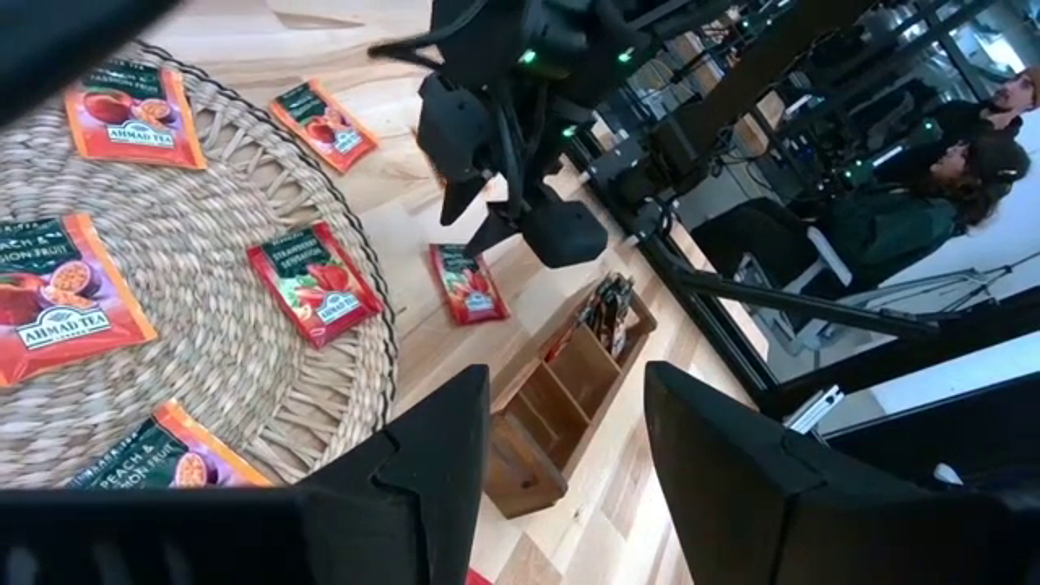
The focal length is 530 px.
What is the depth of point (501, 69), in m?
0.272
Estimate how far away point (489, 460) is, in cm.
35.7
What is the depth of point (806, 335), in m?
2.169
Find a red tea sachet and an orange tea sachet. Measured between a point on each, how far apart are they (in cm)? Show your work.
Red tea sachet: at (304, 267), depth ≈ 34.4 cm
Orange tea sachet: at (312, 114), depth ≈ 42.4 cm
Offset in the image plane ≈ 13.1 cm
Depth offset = 42.4 − 34.4 = 8.0 cm
Straight-line distance = √(offset in the image plane² + depth offset²) = √(13.1² + 8.0²) = 15.3 cm
